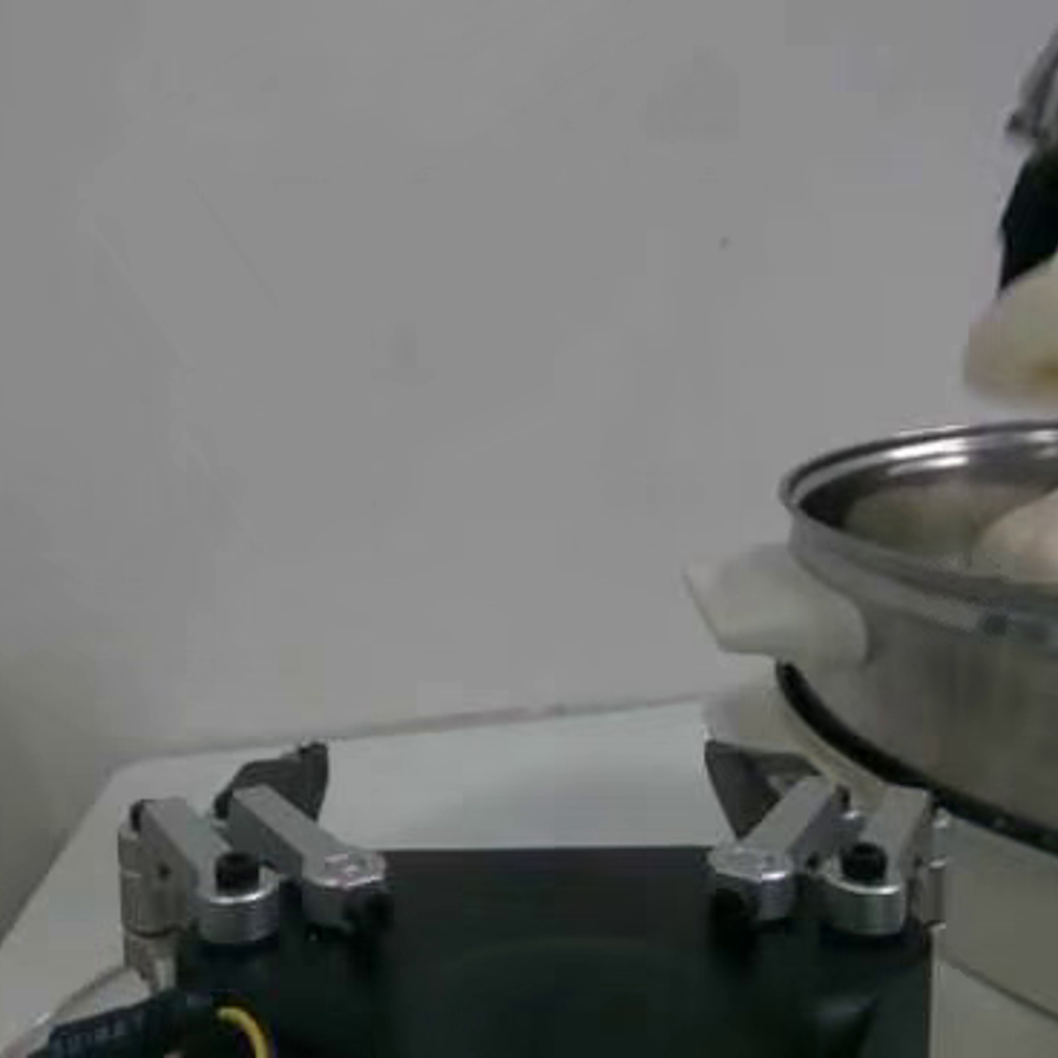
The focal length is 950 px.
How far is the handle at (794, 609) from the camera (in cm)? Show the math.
Real size: about 4.4 cm
Endpoints: (711, 635), (843, 595)
Size in the image = sqrt((843 - 711)^2 + (635 - 595)^2) = 138 px
Depth = focal length * real size / size in the image = 950 * 4.4 / 138 = 30.3 cm
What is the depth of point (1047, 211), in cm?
32.3
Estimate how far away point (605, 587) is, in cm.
68.0
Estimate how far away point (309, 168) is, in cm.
60.0
